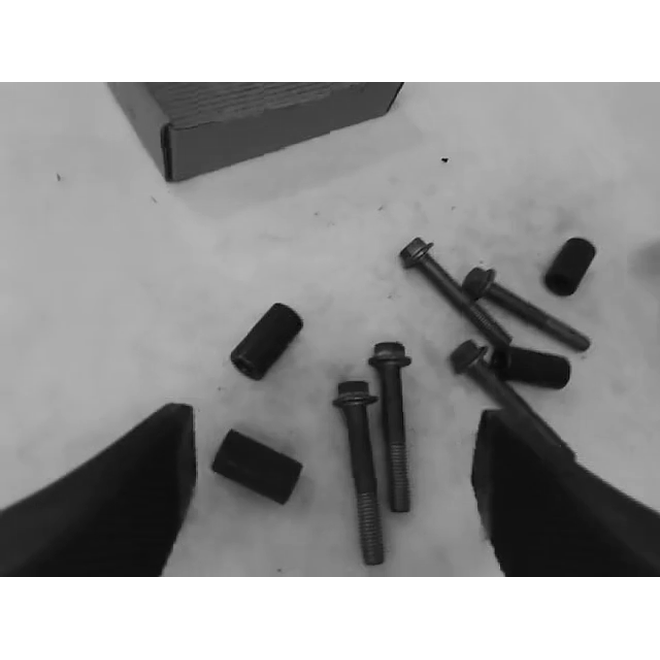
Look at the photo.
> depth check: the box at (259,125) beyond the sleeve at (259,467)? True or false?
true
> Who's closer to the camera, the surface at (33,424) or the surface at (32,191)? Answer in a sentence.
Out of the surface at (33,424) and the surface at (32,191), closest to the camera is the surface at (33,424).
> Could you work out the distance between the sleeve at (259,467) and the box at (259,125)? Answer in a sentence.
A string stretched from the sleeve at (259,467) to the box at (259,125) would measure 6.6 in.
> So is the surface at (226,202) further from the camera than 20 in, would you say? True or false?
false
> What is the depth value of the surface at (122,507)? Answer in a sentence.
The surface at (122,507) is at a depth of 3.2 in.
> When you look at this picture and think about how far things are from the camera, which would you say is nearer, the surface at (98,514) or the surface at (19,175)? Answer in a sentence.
Of the surface at (98,514) and the surface at (19,175), the camera is closer to the surface at (98,514).
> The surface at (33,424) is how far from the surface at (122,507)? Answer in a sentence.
The segment joining the surface at (122,507) and the surface at (33,424) has a length of 5.8 in.
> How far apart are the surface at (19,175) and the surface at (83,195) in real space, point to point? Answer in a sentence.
The segment joining the surface at (19,175) and the surface at (83,195) has a length of 1.2 in.
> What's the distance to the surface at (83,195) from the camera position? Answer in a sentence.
In camera coordinates, the surface at (83,195) has a depth of 9.8 in.
